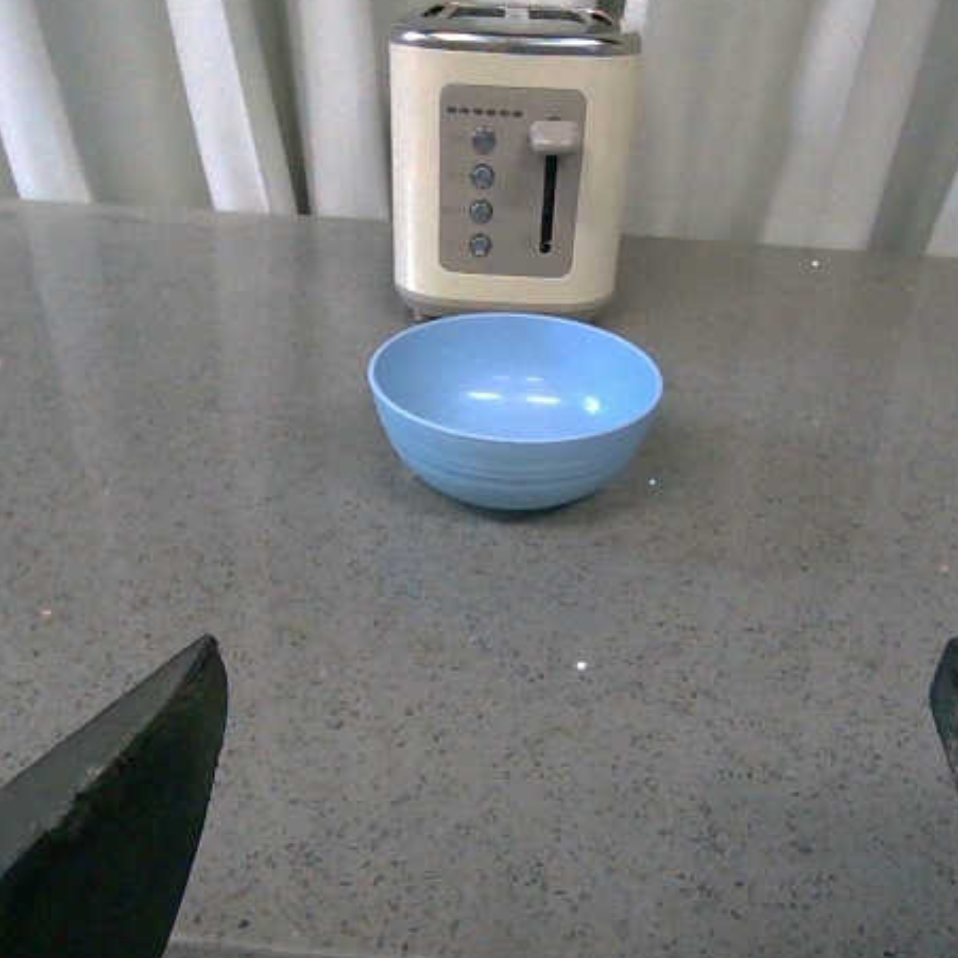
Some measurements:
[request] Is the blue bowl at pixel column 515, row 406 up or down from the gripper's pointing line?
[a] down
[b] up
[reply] a
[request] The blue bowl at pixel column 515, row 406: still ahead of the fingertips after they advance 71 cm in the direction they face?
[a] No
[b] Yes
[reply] a
